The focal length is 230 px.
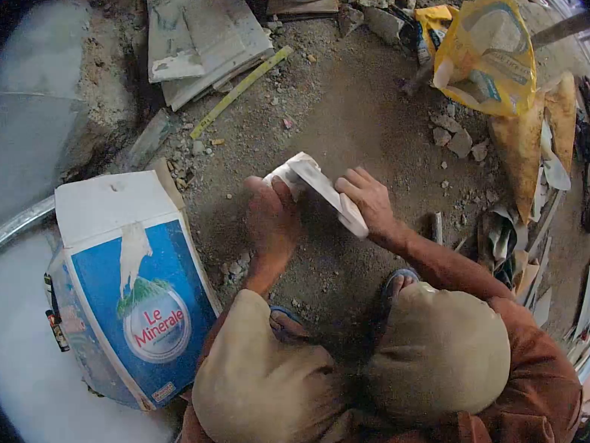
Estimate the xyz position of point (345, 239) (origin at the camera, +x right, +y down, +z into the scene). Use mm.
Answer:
(106, 37, 480)

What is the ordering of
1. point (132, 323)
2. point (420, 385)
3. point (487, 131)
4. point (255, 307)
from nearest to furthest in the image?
1. point (420, 385)
2. point (255, 307)
3. point (132, 323)
4. point (487, 131)

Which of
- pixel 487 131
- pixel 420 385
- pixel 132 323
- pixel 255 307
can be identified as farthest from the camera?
pixel 487 131

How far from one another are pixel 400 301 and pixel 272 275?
7.34 inches

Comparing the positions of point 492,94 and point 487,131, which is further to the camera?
point 487,131

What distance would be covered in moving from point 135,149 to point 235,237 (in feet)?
1.103

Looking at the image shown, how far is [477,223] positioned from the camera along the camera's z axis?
41.8 centimetres

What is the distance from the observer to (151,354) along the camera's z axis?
0.285 m

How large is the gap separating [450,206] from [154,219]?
617mm

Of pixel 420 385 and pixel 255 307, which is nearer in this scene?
pixel 420 385

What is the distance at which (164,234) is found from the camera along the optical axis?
0.399m

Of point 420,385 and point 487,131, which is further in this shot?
point 487,131

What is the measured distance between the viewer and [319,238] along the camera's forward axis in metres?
0.485

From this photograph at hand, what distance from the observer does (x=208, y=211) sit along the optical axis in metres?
0.497

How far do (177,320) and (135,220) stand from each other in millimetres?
195

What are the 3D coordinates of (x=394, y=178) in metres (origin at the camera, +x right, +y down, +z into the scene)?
(0.204, -0.090, 0.443)

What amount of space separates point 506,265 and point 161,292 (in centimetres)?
75.8

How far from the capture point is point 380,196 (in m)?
0.352

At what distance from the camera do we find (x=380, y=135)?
1.409 feet

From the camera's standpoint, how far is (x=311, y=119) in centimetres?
43.8

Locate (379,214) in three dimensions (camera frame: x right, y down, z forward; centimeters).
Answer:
(13.6, -1.1, 35.5)

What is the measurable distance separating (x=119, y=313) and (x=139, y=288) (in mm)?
60

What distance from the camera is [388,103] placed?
41.1 cm
